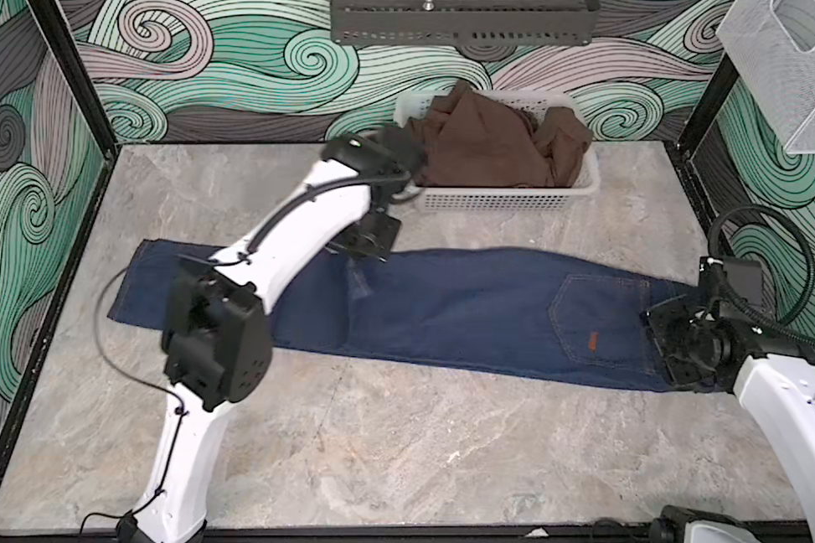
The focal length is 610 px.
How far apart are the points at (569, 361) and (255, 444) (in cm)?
48.2
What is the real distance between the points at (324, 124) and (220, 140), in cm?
22.3
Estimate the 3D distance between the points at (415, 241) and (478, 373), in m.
0.27
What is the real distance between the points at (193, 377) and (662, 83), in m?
1.04
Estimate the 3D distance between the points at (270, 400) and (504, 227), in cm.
51.2
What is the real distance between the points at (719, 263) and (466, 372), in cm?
40.7
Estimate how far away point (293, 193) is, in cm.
61.5
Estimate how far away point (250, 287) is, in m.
0.54
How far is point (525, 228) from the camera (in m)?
1.12
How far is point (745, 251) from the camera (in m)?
1.12
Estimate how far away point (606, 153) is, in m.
1.25
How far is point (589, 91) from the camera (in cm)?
121.6
